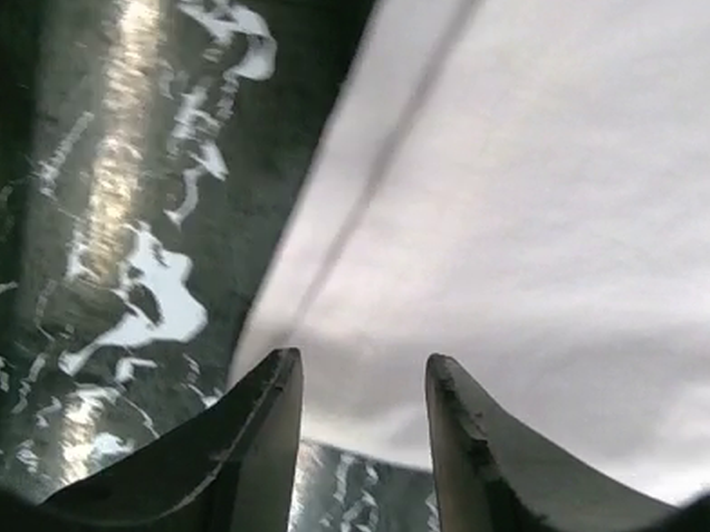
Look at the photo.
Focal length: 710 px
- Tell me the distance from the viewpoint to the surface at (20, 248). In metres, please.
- The surface at (20, 248) sits about 0.195 m away.
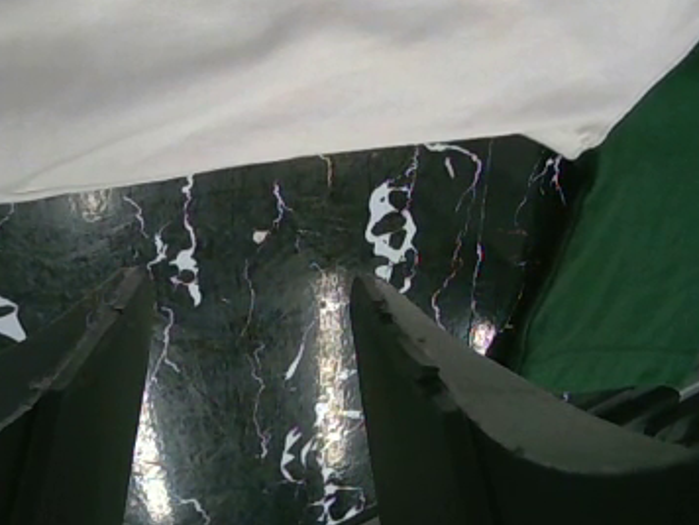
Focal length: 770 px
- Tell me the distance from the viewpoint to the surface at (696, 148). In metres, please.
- The surface at (696, 148) sits about 0.420 m away.
